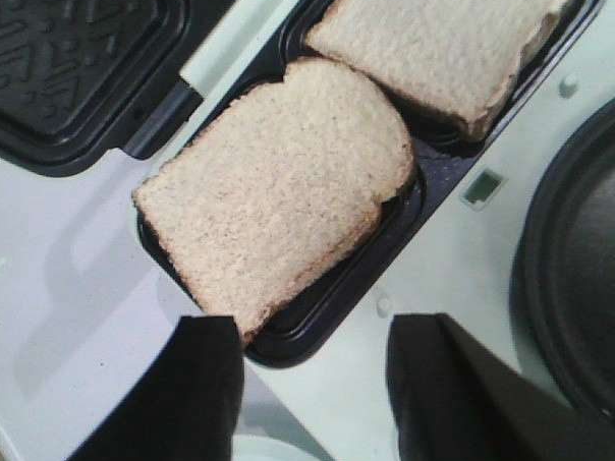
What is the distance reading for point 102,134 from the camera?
272mm

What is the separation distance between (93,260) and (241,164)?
6.50 inches

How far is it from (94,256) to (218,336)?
28.5 cm

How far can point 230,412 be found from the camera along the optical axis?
106 mm

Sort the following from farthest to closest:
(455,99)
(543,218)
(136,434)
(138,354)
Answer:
(138,354)
(455,99)
(543,218)
(136,434)

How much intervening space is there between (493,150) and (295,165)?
9.4 cm

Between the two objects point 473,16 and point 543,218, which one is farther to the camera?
point 473,16

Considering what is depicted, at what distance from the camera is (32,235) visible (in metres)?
0.387

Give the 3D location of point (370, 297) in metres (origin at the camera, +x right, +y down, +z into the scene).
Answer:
(0.029, 0.031, 0.235)

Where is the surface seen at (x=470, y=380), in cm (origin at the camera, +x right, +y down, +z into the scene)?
(2.7, 2.5, 8.6)

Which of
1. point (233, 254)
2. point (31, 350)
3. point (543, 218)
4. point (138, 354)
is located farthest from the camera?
point (31, 350)

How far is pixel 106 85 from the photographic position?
0.848ft

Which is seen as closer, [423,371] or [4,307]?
[423,371]

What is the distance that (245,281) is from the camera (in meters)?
0.245

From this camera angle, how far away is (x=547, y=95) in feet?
0.754

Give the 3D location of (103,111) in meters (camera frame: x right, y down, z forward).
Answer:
(-0.108, -0.063, 0.265)

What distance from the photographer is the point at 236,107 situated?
27.1cm

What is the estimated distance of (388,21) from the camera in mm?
248

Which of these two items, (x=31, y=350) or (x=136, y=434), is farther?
(x=31, y=350)

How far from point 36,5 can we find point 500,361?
23.4 cm

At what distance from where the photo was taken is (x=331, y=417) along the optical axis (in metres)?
0.228

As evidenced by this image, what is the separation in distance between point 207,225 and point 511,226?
0.147 m

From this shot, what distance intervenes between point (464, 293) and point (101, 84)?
0.206m
